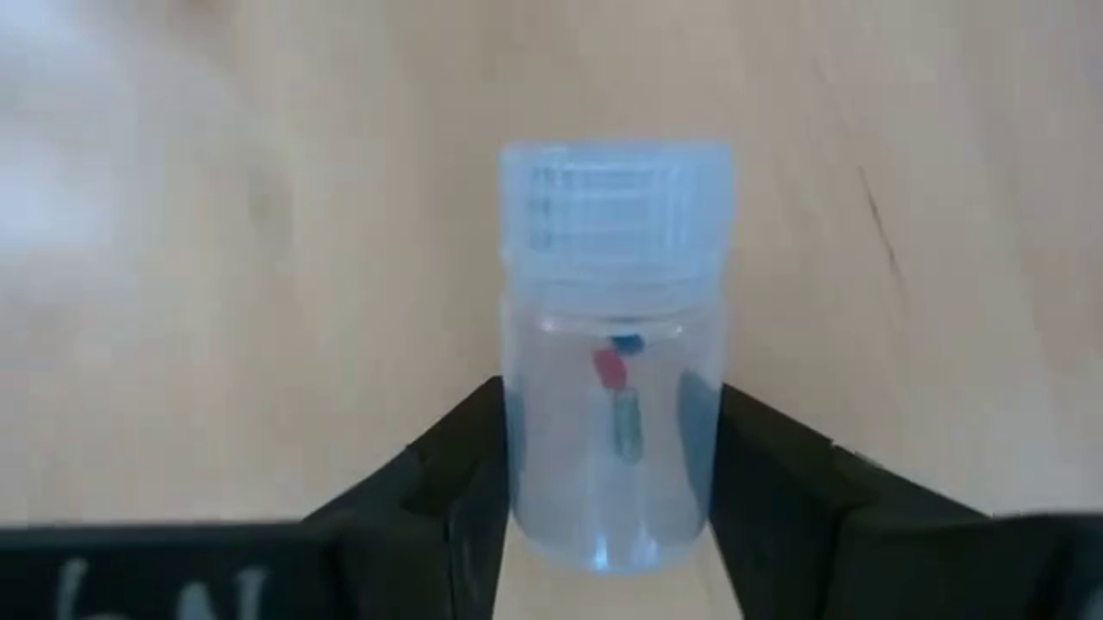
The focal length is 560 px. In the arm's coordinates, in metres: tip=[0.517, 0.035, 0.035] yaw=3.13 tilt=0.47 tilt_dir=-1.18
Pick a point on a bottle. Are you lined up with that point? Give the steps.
Bottle: at (617, 207)
Where the gripper would land: (605, 399)
Gap right in the image ≈ 0.006 m
Gap up in the image ≈ 0.028 m
Image right, in the arm's axes = (cos(yaw), sin(yaw)) = (cos(3.13), sin(3.13)) = (-1.000, 0.012)
Image up, in the arm's axes = (-sin(yaw), cos(yaw)) = (-0.012, -1.000)
Move = gap right * image right + gap up * image up = 0.006 * (-1.000, 0.012) + 0.028 * (-0.012, -1.000) = (-0.006, -0.028) m
New position = tip + move = (0.517, 0.035) + (-0.006, -0.028) = (0.511, 0.007) m
Length of the move = sqrt((-0.006)^2 + (-0.028)^2) = 0.029 m
Lined up (within 0.02 m)? 0.029 >= 0.02, so no
